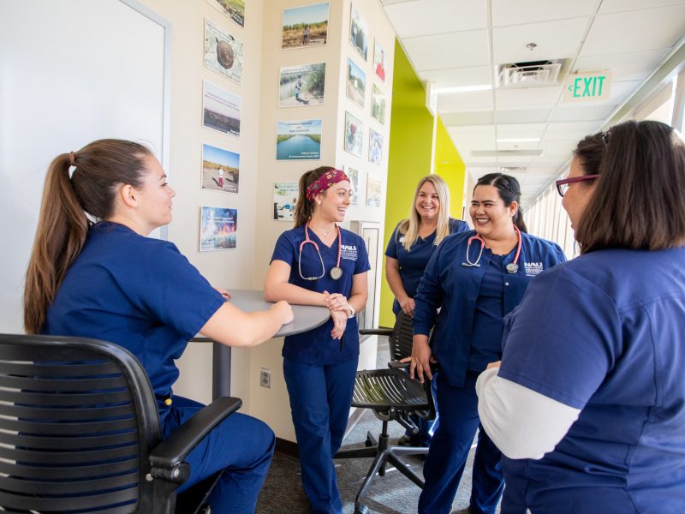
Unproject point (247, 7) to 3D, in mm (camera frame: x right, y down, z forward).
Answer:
(-515, -1359, 2139)

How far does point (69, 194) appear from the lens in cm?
95

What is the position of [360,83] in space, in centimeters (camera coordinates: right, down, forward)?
(11, -109, 248)

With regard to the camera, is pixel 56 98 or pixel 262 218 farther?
pixel 262 218

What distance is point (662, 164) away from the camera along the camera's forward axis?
0.73 meters

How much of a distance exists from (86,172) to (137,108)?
2.21 ft

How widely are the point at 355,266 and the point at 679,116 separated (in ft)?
11.0

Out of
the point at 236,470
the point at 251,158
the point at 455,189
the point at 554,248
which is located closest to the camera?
the point at 236,470

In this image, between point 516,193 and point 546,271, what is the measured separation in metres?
1.02

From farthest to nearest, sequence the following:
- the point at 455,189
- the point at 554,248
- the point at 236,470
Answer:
1. the point at 455,189
2. the point at 554,248
3. the point at 236,470

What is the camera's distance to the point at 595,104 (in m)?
4.72

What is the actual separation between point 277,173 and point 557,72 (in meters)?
3.19

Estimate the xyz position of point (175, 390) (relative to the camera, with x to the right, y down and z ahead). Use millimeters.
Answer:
(-789, 628, 1853)

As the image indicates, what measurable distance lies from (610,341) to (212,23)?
2.05m

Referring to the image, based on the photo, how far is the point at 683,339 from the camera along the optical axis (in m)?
0.70

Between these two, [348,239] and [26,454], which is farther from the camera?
[348,239]

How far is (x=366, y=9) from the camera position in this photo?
255 centimetres

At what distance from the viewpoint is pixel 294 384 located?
1.68m

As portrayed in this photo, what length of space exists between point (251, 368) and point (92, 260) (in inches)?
65.4

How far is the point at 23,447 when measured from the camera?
0.74 m

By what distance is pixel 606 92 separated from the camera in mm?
3807

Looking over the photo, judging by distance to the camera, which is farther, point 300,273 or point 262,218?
point 262,218

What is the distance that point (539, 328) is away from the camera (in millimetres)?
724
